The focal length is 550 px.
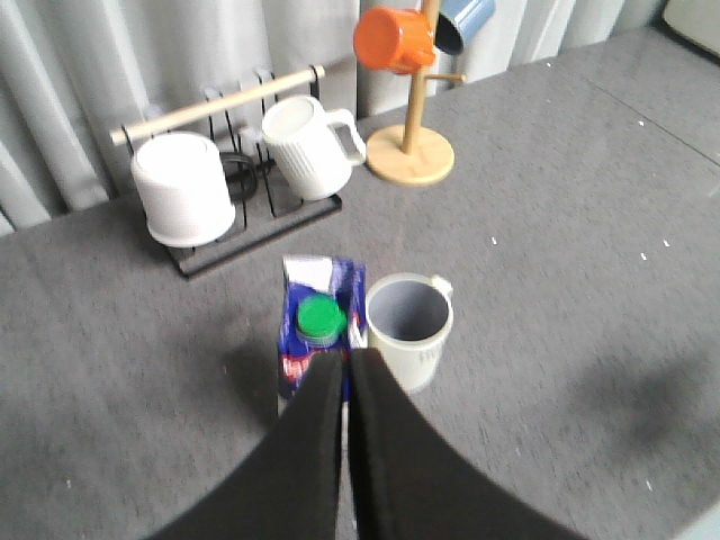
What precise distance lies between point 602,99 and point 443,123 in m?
0.27

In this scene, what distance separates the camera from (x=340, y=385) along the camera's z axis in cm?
9.9

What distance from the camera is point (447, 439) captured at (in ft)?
1.75

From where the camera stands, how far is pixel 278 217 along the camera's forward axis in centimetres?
72.5

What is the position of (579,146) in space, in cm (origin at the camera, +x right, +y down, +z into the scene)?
(32.2, -14.4, 81.4)

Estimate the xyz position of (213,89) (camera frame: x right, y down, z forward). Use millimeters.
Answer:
(-173, -182, 648)

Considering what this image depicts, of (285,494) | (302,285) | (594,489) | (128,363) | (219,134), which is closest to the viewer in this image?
(285,494)

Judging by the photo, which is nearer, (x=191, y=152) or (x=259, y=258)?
(x=191, y=152)

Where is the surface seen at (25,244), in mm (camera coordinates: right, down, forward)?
(-415, 0, 688)

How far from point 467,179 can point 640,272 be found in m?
0.25

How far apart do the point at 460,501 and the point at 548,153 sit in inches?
31.56

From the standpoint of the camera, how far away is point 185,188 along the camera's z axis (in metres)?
0.54

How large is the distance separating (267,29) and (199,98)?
12.2cm

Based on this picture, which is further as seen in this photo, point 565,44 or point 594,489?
point 565,44

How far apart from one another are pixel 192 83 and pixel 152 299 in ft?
0.89

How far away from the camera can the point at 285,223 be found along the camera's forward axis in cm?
71.9

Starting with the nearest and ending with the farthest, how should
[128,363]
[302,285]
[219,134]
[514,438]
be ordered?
[302,285], [514,438], [128,363], [219,134]

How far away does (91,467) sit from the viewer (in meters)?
0.51

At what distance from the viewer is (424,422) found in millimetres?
83

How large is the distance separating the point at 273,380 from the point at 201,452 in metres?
0.10

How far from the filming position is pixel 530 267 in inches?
26.25

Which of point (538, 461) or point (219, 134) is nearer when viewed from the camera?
point (538, 461)

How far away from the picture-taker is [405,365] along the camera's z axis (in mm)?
520
